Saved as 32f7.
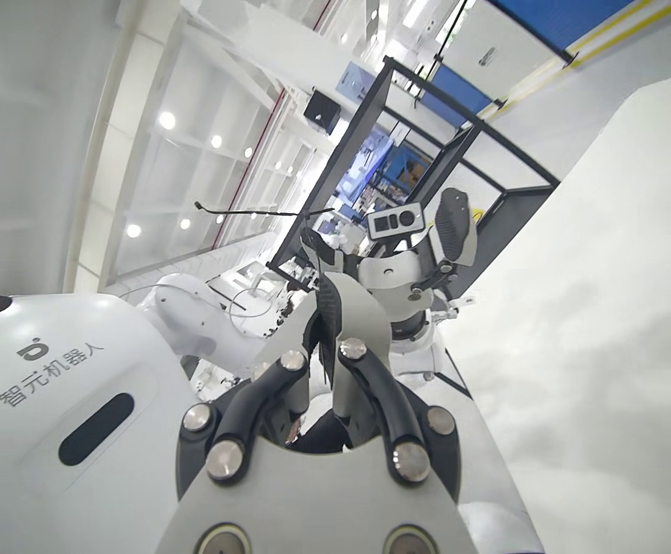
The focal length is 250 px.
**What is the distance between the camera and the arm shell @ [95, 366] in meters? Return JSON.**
{"estimate_m": 0.22}

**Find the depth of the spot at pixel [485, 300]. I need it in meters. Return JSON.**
{"estimate_m": 0.47}

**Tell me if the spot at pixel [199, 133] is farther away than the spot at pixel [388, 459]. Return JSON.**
{"estimate": true}

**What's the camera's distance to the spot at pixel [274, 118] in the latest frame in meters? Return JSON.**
{"estimate_m": 4.12}

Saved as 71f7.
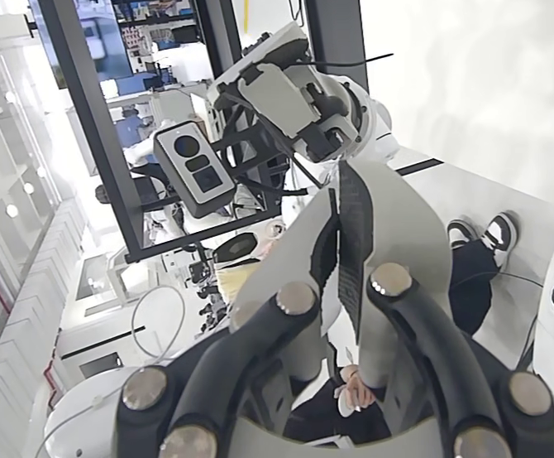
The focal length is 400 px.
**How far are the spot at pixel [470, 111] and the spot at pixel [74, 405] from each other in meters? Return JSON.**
{"estimate_m": 0.52}

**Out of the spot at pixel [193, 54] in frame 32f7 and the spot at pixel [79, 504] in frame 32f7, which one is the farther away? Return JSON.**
{"estimate": "spot at pixel [193, 54] in frame 32f7"}

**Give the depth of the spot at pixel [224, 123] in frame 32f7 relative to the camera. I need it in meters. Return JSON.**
{"estimate_m": 3.48}

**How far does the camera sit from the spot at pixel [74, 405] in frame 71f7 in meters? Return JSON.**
{"estimate_m": 0.45}

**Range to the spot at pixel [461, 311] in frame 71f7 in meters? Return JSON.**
{"estimate_m": 1.11}

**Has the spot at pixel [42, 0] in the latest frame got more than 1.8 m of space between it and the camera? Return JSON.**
{"estimate": false}

